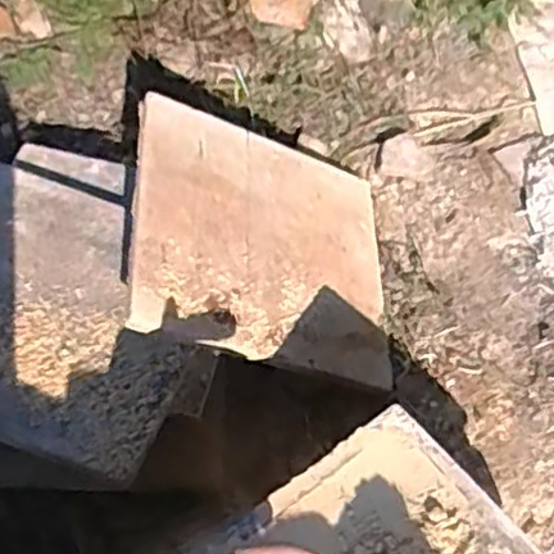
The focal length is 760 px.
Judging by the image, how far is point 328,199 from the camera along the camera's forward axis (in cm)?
77.9

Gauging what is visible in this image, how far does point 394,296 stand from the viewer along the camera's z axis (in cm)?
76.6

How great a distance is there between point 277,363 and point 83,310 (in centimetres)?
17.2

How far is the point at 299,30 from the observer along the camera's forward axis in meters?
0.926

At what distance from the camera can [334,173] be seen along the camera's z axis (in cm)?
81.1

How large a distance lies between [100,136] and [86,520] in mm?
429

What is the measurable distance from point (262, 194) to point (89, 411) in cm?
26.6

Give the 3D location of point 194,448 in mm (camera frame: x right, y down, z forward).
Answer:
(-70, 144, 619)

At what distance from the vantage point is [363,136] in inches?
34.16

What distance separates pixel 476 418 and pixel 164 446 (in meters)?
0.286

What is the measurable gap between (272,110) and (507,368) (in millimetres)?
380

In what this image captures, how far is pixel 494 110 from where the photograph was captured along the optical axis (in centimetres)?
89.9

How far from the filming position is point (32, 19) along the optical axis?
35.41 inches

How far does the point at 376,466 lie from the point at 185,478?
0.185 meters

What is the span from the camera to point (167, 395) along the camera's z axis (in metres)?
0.610

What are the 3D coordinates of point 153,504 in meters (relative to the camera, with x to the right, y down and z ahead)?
(-0.105, 0.192, 0.613)

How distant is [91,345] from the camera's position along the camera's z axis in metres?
0.630

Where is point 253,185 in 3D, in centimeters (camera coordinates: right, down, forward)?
(-2.3, -7.9, 73.1)
